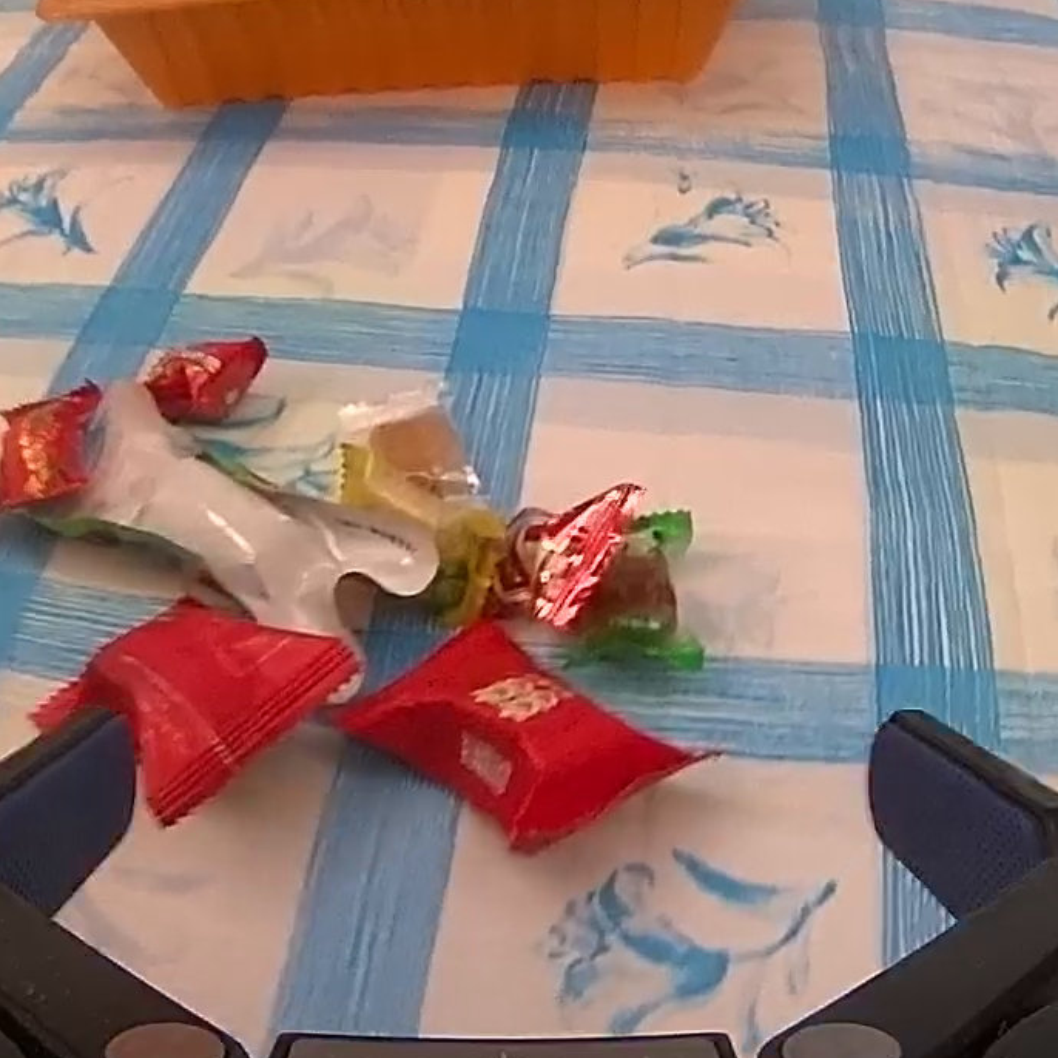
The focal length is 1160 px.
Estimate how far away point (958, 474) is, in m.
0.287
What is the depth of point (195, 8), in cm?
36.5
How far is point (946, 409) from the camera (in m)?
0.303
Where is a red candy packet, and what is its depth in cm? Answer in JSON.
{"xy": [491, 724], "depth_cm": 21.6}
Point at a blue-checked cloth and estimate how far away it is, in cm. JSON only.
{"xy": [1057, 389], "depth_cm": 30.7}
